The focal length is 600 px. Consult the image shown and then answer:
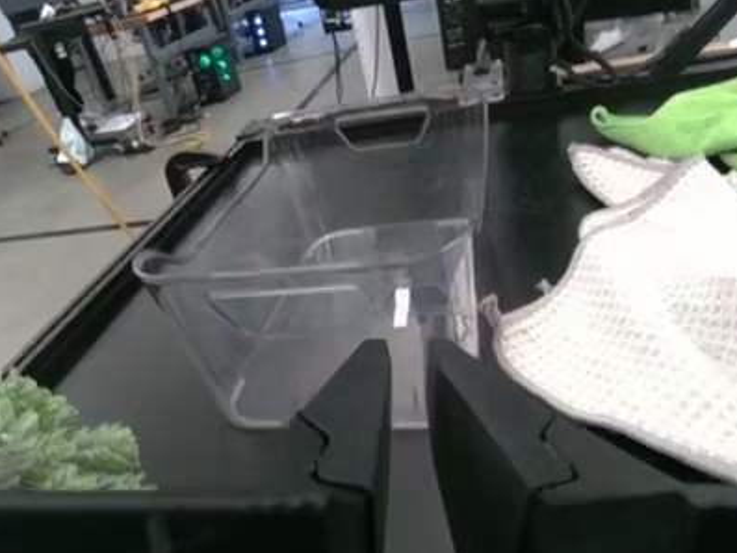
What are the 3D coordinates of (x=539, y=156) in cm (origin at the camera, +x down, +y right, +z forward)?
(-11.5, 16.3, 57.7)

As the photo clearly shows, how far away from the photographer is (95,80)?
4.48m

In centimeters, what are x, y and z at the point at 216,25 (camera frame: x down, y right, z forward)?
(-234.7, -142.2, 552.5)

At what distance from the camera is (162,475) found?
0.33 metres

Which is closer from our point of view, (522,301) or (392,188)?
(522,301)

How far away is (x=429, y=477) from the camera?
11.07 inches

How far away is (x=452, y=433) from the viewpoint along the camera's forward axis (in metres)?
0.09

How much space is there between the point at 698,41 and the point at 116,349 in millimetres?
642

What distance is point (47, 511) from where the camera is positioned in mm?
35

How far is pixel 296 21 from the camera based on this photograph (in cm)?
609.2

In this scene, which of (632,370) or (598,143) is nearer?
(632,370)

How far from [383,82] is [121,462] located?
6.271 feet

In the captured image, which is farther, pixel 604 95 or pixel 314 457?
pixel 604 95

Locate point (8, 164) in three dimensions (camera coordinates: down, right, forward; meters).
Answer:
(-0.894, -2.868, 4.677)

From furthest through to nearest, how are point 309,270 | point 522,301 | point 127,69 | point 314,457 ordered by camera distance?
point 127,69 → point 522,301 → point 309,270 → point 314,457

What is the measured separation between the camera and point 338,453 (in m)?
0.07

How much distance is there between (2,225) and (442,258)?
3889mm

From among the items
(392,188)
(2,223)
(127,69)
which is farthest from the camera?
(127,69)

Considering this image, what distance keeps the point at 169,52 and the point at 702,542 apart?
537.3 centimetres

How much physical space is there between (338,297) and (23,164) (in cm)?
514.7

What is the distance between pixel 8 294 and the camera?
2644 millimetres

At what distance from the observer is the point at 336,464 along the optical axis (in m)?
0.06

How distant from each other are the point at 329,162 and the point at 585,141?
25.4 centimetres
